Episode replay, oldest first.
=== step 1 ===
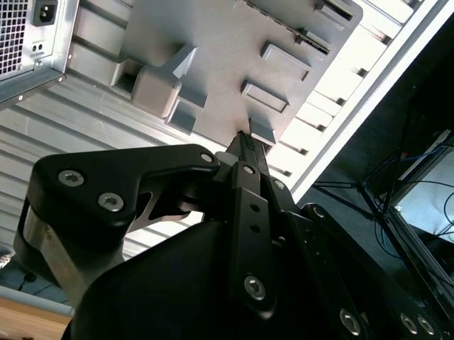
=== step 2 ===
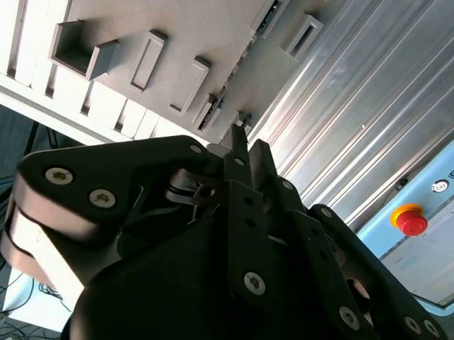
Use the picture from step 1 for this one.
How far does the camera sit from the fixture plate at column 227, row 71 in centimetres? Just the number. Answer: 32.3
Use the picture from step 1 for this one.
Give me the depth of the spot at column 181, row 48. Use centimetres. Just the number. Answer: 28.9
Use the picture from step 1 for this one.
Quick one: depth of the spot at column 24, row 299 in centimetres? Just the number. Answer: 77.2
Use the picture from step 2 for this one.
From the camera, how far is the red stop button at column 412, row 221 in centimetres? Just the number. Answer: 31.1
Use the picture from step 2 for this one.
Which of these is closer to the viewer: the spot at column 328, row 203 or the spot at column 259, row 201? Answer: spot at column 259, row 201
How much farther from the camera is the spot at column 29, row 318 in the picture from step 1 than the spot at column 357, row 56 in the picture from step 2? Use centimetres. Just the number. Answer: 49.4
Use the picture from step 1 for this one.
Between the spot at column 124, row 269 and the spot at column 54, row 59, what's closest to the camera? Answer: spot at column 124, row 269
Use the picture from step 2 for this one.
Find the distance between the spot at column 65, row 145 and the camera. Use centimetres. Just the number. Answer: 125.9
